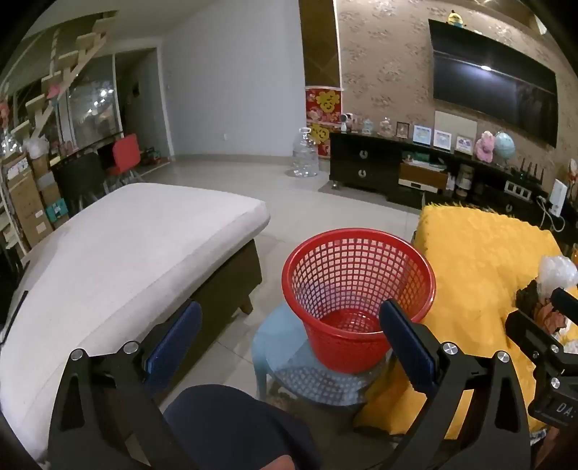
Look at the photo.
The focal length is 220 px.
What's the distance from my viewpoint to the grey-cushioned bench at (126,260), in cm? 36.0
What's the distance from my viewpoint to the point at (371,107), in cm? 152.3
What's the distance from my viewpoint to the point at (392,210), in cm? 134.9
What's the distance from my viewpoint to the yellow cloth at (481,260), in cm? 35.9
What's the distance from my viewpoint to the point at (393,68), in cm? 123.1
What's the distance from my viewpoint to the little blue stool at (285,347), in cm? 38.3
